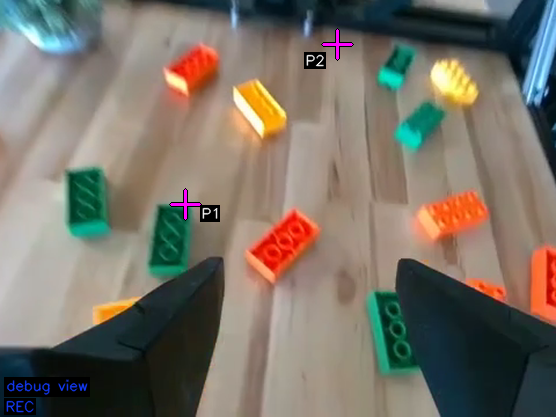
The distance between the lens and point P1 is 37.8 cm.
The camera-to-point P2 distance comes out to 54.9 cm.
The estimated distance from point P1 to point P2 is 34.3 cm.
